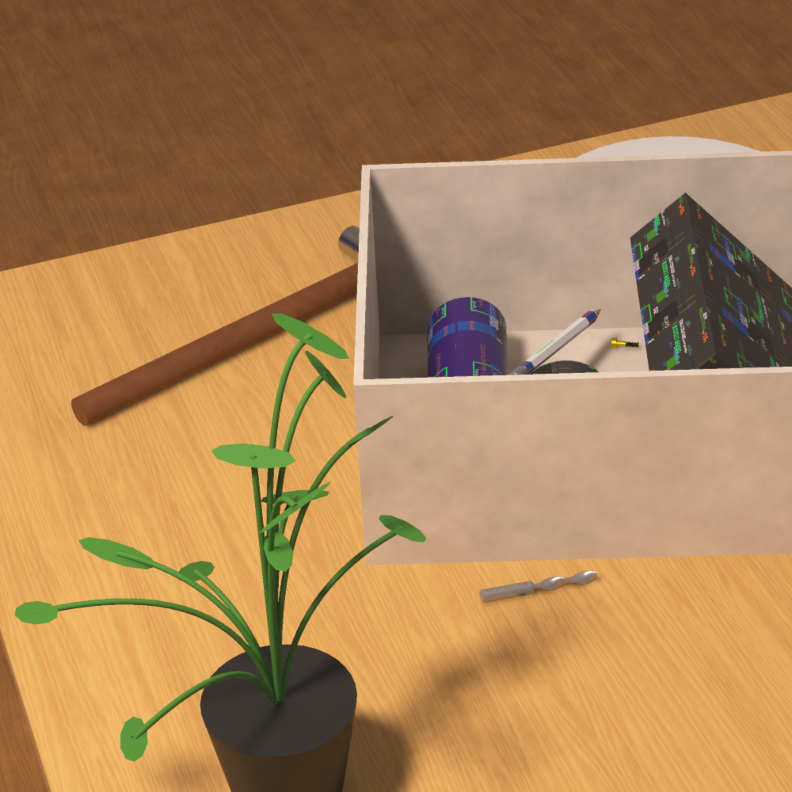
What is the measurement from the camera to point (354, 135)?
353.5 cm

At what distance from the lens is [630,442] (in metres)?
1.56

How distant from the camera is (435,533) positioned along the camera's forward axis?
1614 millimetres

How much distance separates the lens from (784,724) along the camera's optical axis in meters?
1.48

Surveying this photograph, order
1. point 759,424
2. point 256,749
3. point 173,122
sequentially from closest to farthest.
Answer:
1. point 256,749
2. point 759,424
3. point 173,122

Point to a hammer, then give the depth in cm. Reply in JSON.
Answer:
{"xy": [220, 341], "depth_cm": 183.4}

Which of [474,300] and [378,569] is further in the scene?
[474,300]

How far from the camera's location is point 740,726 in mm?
1484

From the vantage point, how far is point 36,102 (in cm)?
366.9

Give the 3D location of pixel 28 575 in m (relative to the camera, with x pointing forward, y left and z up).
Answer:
(1.641, 0.279, -0.136)

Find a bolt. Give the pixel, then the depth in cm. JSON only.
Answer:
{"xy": [622, 344], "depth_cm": 182.9}

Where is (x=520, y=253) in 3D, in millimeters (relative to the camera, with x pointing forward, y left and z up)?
(1812, -105, 120)

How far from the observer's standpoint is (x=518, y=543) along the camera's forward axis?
1.62 metres

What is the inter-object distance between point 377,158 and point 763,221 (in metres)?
1.73

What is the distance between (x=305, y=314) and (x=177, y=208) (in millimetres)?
1541

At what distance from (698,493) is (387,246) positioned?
0.37m

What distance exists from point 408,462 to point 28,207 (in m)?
1.95

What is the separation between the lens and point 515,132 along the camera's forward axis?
3521 millimetres

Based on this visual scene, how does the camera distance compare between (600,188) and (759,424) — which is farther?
(600,188)
